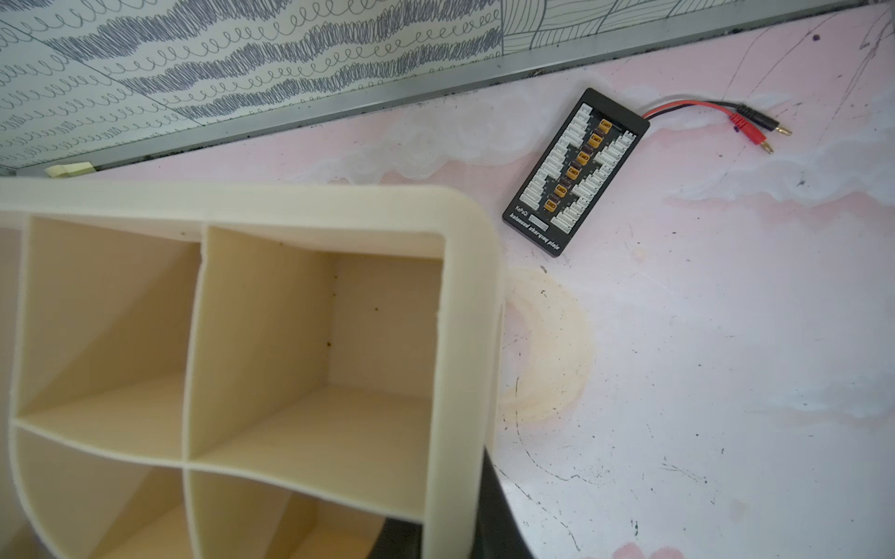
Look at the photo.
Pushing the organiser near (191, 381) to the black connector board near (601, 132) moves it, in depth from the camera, farther
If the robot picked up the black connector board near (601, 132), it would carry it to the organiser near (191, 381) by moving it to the left in the frame.
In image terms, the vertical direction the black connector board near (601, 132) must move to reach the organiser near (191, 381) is down.
